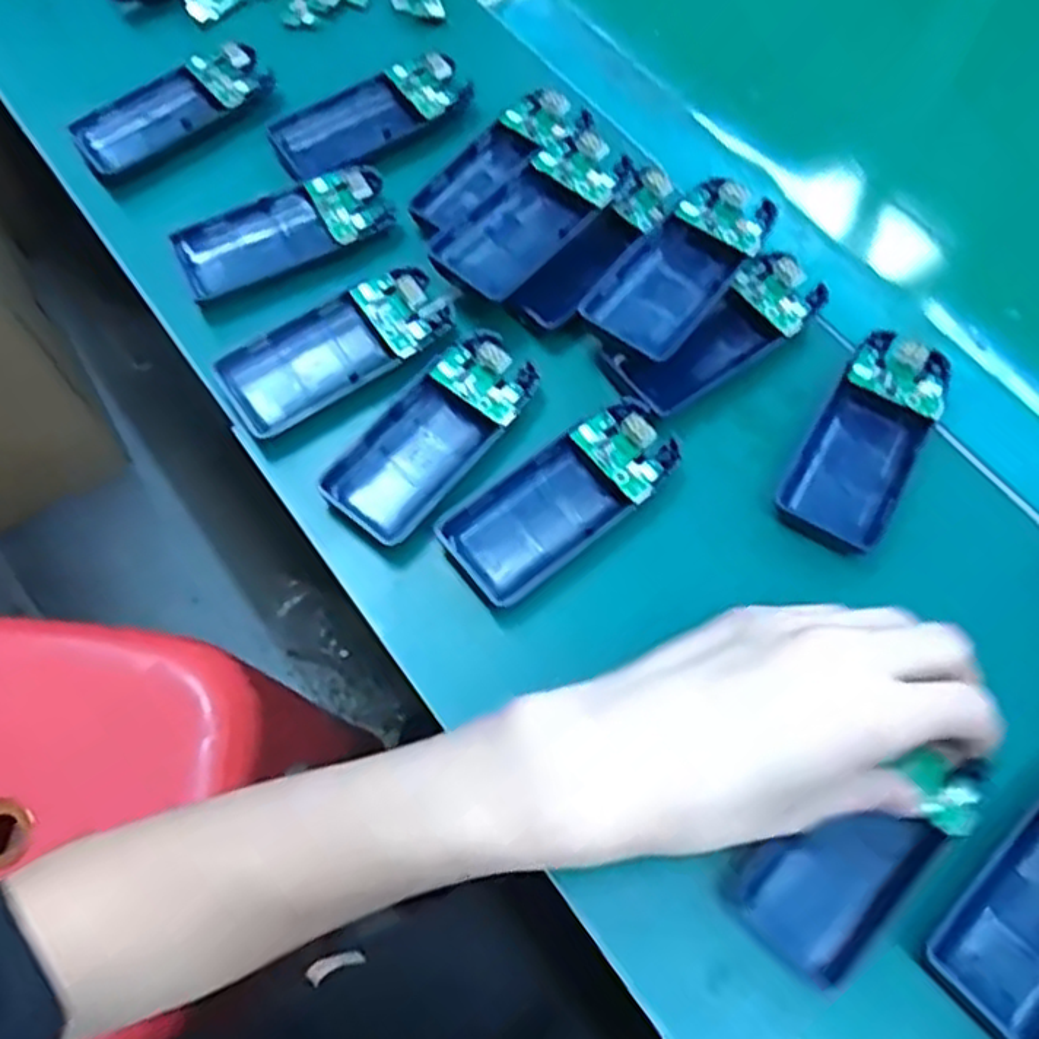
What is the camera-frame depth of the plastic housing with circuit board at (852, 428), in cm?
37.7
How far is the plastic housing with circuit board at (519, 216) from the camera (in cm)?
40.3
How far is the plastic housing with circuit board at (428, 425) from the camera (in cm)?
37.1
